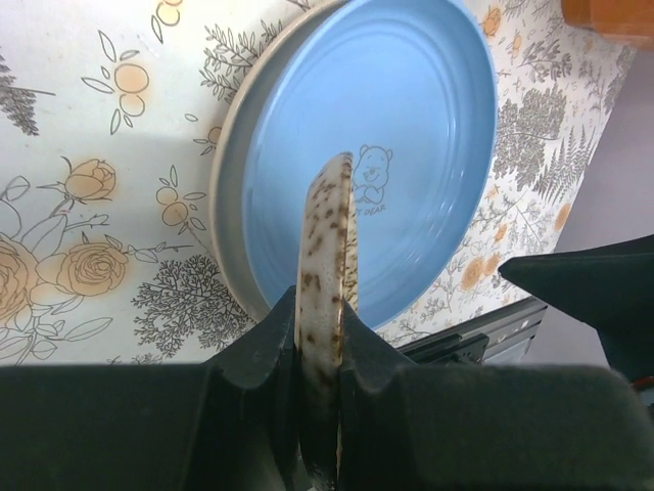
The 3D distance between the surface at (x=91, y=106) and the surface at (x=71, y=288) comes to 78 millimetres.
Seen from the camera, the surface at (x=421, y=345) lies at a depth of 413 millimetres.
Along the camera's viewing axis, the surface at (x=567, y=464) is 29 millimetres out.
